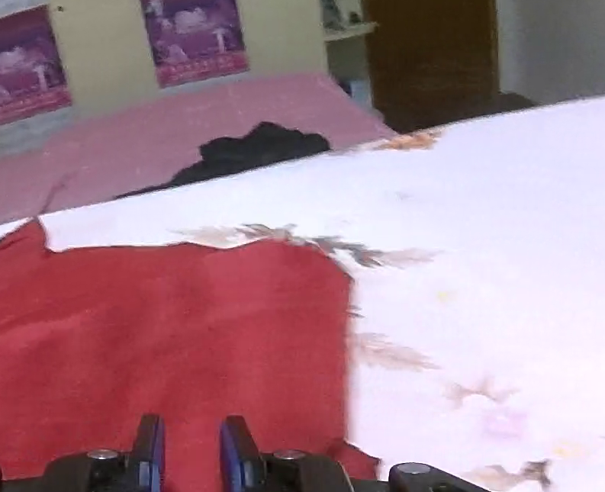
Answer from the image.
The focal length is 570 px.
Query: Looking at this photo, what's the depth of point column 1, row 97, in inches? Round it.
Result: 81 inches, roughly.
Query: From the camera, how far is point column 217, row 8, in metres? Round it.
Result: About 2.17 metres.
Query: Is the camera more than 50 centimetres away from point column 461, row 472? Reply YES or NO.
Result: NO
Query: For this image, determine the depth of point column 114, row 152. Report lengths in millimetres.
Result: Point column 114, row 152 sits about 1474 millimetres away.
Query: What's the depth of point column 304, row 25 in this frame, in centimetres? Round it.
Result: Approximately 229 centimetres.
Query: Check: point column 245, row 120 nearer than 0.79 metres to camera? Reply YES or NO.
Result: NO
